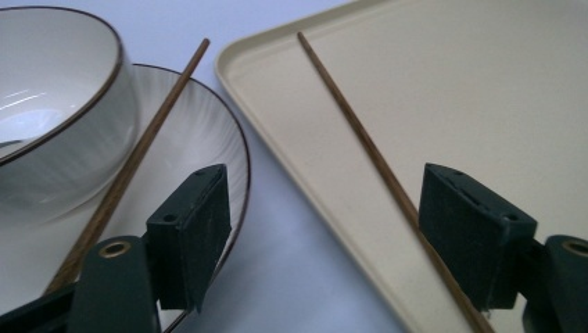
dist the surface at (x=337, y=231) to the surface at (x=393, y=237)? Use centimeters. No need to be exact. 3 centimeters
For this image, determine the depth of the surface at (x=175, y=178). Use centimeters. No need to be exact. 17 centimeters
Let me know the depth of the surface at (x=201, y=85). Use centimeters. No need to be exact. 18 centimeters
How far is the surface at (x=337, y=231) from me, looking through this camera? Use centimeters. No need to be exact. 15 centimeters
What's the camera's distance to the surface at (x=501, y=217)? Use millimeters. 68 millimeters
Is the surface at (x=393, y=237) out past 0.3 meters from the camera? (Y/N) N
